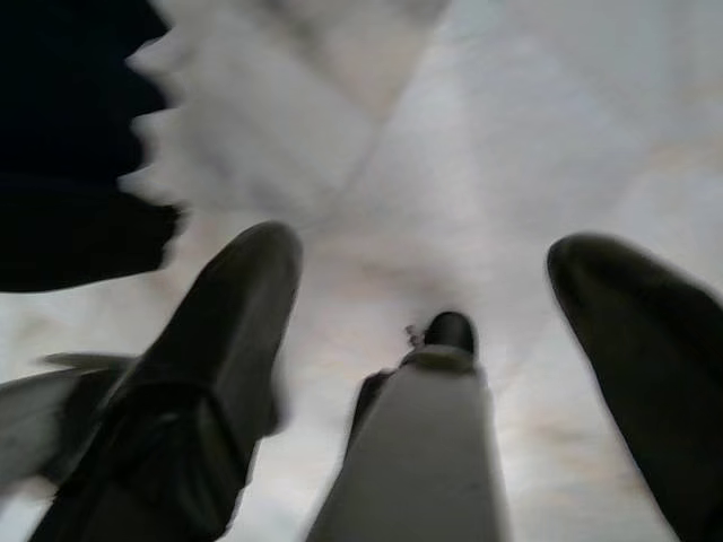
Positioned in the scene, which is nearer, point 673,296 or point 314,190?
point 673,296

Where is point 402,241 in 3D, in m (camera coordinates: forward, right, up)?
(0.618, 0.053, 0.032)

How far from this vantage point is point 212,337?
6.1 centimetres

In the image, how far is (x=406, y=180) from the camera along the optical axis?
61.5 cm

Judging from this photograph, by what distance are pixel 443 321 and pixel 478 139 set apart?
24.2 centimetres

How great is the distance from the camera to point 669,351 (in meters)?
0.066

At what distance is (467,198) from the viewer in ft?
1.976

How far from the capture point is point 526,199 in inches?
23.24

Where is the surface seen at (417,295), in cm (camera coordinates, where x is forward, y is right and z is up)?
(61.7, 7.2, -4.2)

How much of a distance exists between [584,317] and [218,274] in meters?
0.067

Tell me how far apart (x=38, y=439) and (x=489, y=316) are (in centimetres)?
49.3

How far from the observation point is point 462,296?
0.608 meters

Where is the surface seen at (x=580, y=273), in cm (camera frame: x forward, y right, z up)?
(8.9, 4.2, -0.2)

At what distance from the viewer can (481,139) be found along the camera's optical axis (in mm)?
597

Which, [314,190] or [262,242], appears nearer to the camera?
[262,242]

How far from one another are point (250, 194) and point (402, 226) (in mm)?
228

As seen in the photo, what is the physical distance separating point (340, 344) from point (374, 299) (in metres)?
0.080

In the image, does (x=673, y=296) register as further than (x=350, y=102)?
No

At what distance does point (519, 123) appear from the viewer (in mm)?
589

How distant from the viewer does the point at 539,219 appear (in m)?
0.589

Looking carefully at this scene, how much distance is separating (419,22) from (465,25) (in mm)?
61
